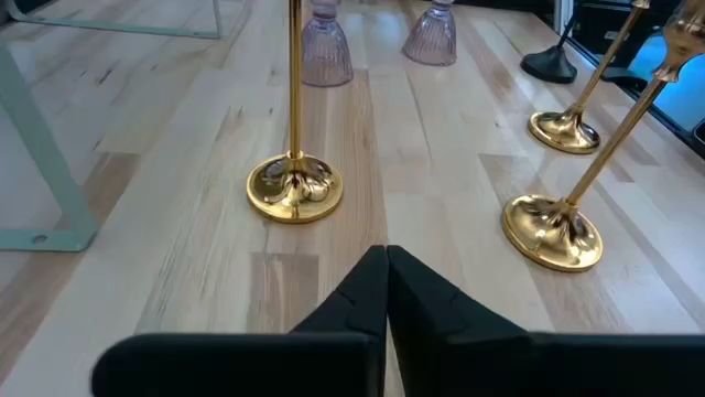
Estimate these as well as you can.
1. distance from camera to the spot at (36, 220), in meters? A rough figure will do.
About 0.22m.
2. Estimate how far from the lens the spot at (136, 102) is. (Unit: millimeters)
About 319mm.
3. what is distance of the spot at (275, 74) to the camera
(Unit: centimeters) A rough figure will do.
About 38cm.
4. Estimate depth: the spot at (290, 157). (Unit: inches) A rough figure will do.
About 10in.
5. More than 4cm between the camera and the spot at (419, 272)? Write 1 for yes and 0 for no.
1
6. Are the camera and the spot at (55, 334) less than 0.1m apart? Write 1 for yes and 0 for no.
0
